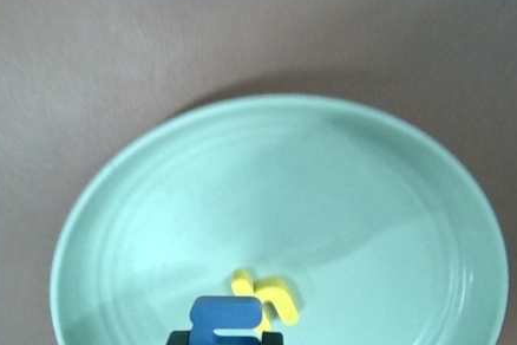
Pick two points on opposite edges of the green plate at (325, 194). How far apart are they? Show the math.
True size ≈ 18.6 cm
Edge pixels: (61, 239), (507, 269)
Apparent size = √((507 − 61)² + (269 − 239)²) = 447 px
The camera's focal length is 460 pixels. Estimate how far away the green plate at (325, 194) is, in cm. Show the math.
Depth = focal length × true size / apparent size = 460 × 18.6 / 447 = 19.1 cm
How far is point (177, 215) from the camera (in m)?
0.206
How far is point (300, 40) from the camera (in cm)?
18.4
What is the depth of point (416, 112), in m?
0.197
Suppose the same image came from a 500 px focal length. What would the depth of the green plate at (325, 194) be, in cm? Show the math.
Depth = focal length × true size / apparent size = 500 × 18.6 / 447 = 20.8 cm
